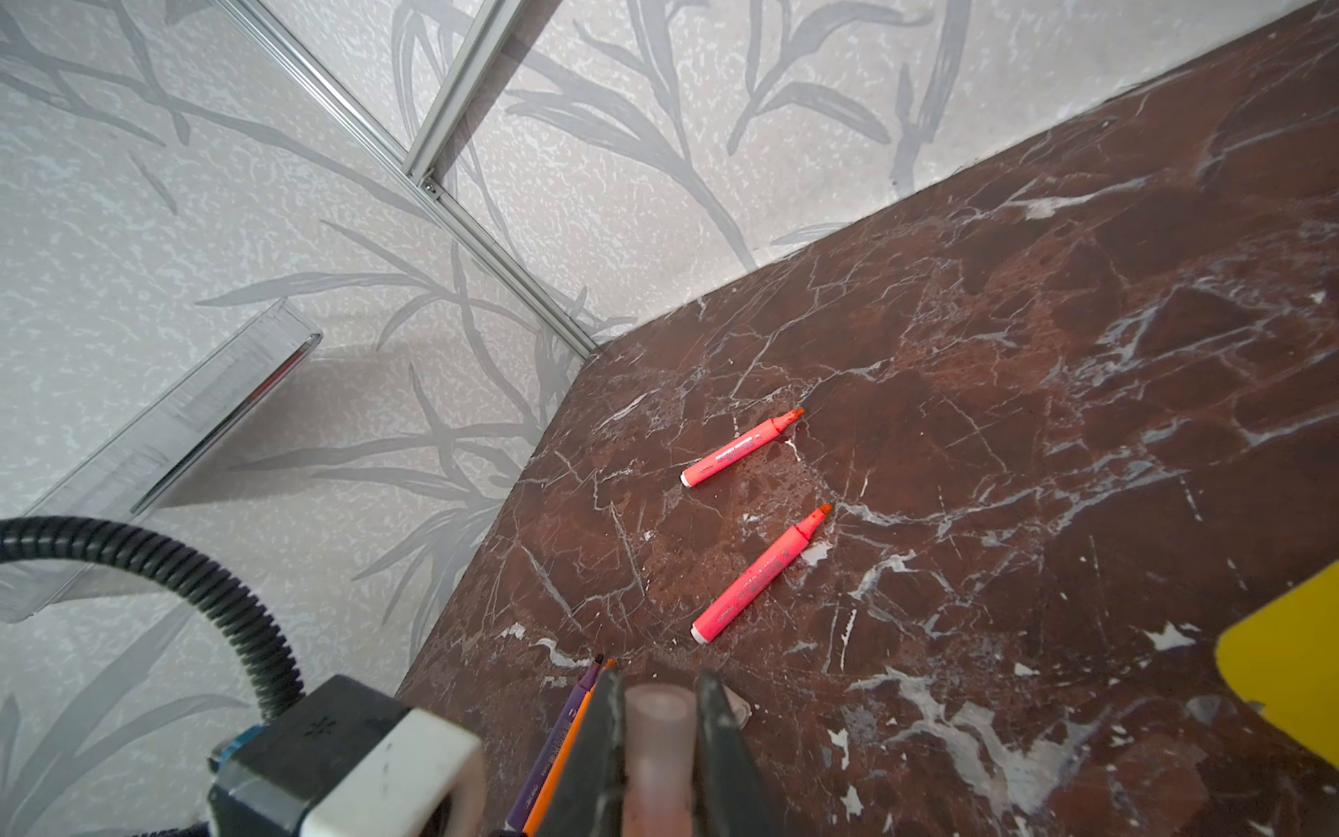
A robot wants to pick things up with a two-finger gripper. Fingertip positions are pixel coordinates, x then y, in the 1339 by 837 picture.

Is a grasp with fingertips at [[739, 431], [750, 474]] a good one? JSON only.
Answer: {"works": true}

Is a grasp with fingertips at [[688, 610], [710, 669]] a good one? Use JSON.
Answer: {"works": false, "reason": "off_balance"}

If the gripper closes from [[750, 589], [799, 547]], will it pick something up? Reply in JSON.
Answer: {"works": false, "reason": "too_narrow"}

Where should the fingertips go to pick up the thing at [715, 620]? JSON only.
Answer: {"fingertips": [[741, 556], [774, 623]]}

